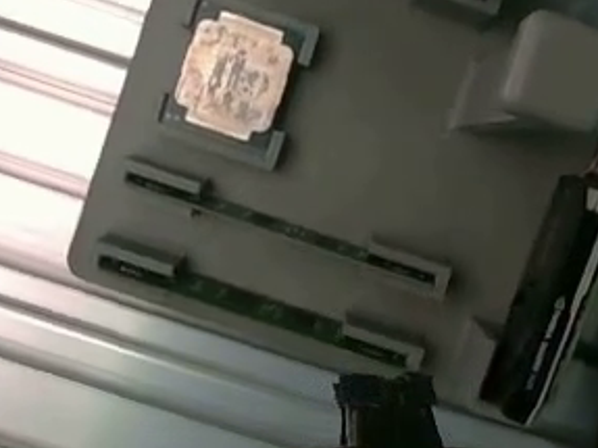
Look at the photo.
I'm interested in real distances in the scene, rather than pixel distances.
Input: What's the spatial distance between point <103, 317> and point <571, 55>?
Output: 248 mm
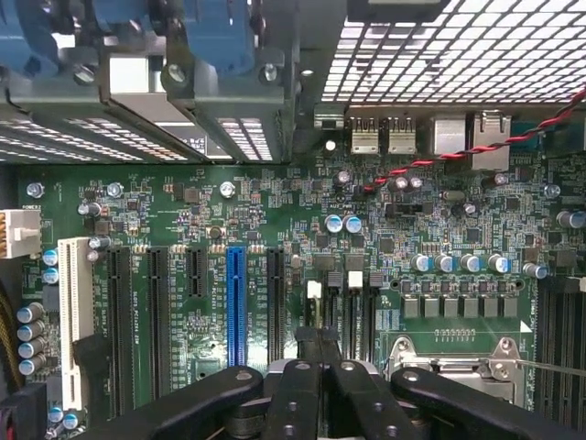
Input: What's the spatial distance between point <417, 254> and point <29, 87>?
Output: 169 mm
